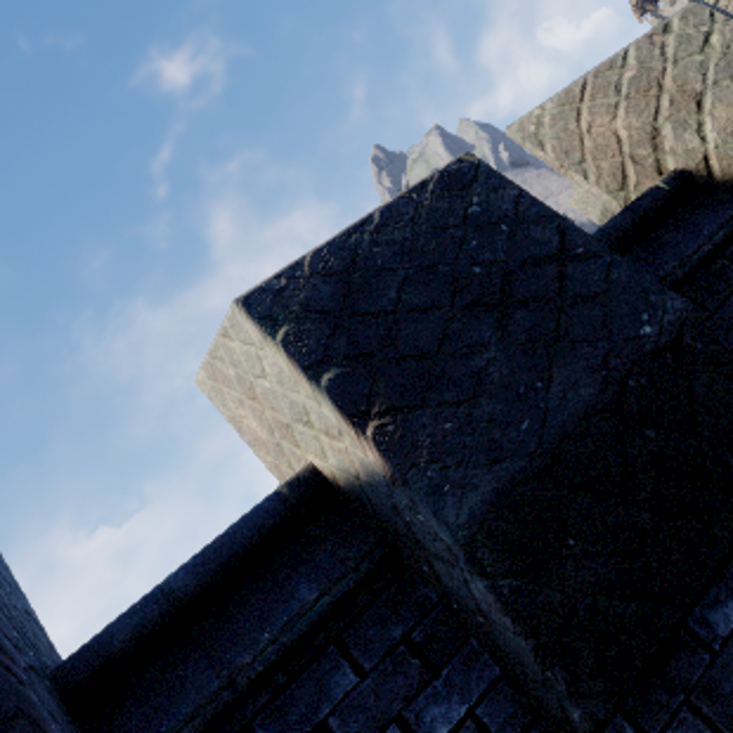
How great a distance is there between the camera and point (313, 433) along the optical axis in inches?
114

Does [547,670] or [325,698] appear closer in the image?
[547,670]

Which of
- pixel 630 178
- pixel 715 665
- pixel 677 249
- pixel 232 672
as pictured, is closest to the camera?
pixel 232 672

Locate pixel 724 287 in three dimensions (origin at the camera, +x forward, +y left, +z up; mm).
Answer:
(3653, -1728, 407)

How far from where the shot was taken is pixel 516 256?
3.02 metres

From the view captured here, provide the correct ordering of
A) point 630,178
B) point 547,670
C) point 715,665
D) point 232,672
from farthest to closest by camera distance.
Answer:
point 630,178, point 715,665, point 232,672, point 547,670

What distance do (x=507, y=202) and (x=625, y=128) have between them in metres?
1.57

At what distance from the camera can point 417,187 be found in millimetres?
3196

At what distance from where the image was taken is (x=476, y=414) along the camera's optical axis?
2.64m

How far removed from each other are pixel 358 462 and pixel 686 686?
131 cm

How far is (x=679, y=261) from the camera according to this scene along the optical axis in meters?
3.61

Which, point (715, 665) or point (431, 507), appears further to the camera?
point (715, 665)

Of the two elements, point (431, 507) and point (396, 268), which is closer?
point (431, 507)

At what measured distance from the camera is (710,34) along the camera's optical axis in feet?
13.1

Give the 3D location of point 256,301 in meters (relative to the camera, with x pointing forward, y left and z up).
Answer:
(2.85, 0.42, 0.26)

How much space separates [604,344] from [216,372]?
1734 millimetres

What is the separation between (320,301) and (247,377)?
1.77 feet

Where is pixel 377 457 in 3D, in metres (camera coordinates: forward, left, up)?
(2.57, -0.03, -0.27)

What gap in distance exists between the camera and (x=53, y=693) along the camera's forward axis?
8.27 ft

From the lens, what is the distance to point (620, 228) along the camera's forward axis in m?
3.84

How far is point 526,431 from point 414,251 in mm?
848

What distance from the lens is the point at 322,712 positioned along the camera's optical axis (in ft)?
8.74

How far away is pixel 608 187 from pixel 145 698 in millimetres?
3418
